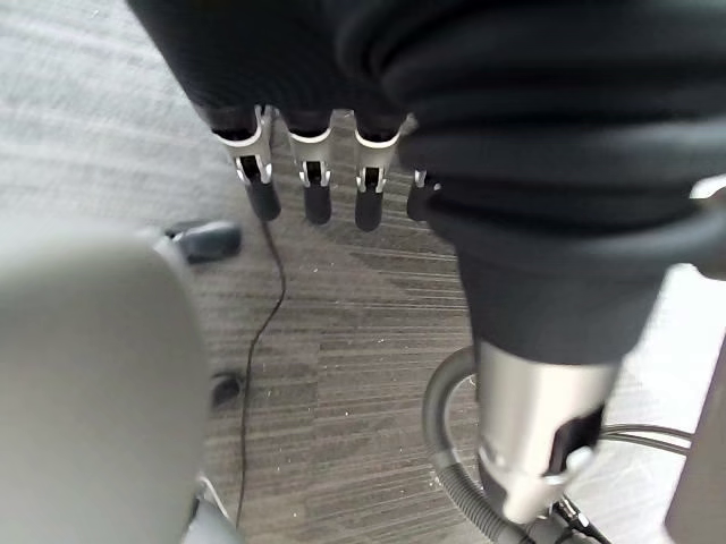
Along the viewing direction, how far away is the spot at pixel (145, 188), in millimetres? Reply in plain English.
The spot at pixel (145, 188) appears at a camera distance of 533 mm.

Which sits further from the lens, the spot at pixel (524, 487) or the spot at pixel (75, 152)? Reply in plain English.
Between the spot at pixel (75, 152) and the spot at pixel (524, 487), the more distant from the lens is the spot at pixel (75, 152).

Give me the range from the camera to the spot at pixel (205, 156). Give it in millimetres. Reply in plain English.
The estimated depth of the spot at pixel (205, 156) from the camera is 558 mm.

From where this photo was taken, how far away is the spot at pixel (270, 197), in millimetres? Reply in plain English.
In this image, the depth of the spot at pixel (270, 197) is roughly 165 mm.

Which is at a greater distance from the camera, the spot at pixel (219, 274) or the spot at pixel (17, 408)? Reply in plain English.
Of the pair the spot at pixel (219, 274) and the spot at pixel (17, 408), the one farther out is the spot at pixel (219, 274).

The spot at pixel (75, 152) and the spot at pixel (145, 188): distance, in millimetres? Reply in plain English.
The distance separating the spot at pixel (75, 152) and the spot at pixel (145, 188) is roughly 92 mm.

